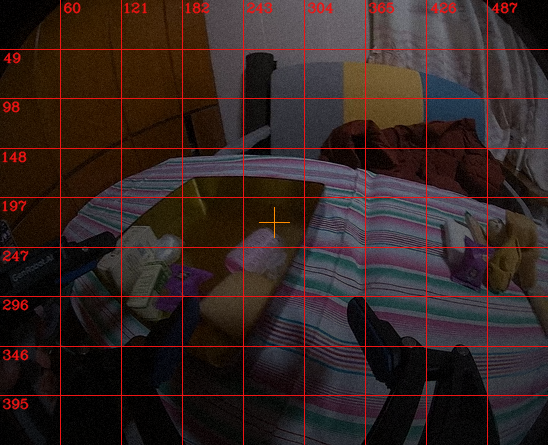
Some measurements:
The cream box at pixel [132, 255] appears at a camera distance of 0.24 m.
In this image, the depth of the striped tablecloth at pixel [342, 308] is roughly 0.21 m.
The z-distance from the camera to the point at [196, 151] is 1.18 m.
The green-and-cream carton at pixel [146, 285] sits 0.20 m from the camera.
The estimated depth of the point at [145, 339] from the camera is 0.07 m.
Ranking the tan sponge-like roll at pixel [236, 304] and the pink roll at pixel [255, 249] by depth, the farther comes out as the pink roll.
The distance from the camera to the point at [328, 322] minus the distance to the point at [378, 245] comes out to -0.07 m.
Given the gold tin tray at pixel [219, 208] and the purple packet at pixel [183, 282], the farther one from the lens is the gold tin tray.
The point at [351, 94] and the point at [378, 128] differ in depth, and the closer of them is the point at [378, 128].
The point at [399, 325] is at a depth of 0.17 m.
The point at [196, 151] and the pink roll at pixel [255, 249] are 1.19 m apart.
